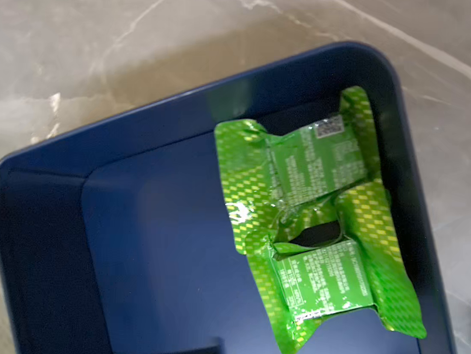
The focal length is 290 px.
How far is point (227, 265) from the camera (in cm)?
17.3
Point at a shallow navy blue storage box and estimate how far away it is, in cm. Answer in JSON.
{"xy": [128, 278], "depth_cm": 18.6}
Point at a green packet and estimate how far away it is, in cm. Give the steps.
Location: (302, 180)
Opposite edges: (236, 249), (389, 212)
Apparent span = √((389 - 236)² + (249 - 212)²) = 157 px
Real span ≈ 7.9 cm
Depth = focal length · real span / apparent span = 290 · 7.9 / 157 = 14.6 cm
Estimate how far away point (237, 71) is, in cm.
16.9
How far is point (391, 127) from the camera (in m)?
0.117
